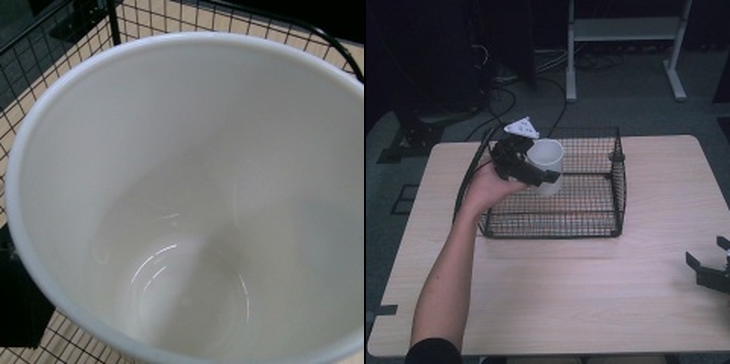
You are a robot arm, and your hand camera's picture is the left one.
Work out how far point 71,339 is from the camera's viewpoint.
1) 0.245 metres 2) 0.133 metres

1

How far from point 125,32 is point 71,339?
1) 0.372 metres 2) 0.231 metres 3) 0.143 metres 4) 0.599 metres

1

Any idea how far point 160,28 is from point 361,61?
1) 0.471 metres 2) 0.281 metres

2

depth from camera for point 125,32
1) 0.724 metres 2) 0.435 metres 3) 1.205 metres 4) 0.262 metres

2

